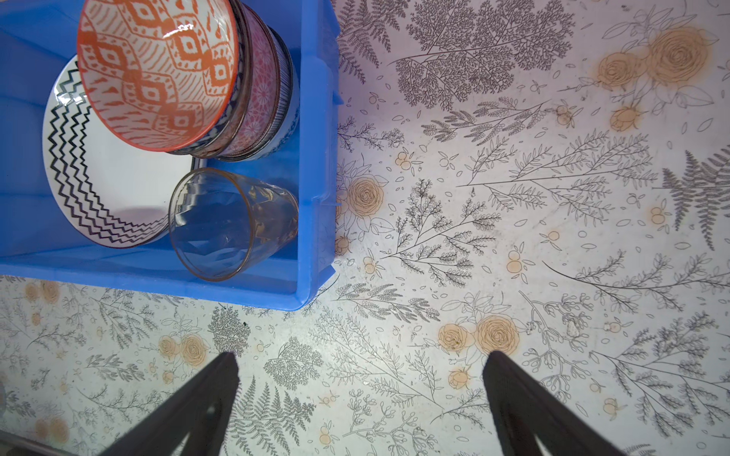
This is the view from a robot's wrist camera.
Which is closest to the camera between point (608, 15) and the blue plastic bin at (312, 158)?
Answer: the blue plastic bin at (312, 158)
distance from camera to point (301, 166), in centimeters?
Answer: about 18.0 cm
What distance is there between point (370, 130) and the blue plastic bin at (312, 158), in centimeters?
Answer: about 10.9 cm
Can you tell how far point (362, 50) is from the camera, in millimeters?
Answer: about 266 mm
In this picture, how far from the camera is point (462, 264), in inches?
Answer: about 10.0 in
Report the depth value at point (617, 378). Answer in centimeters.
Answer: about 22.8 cm
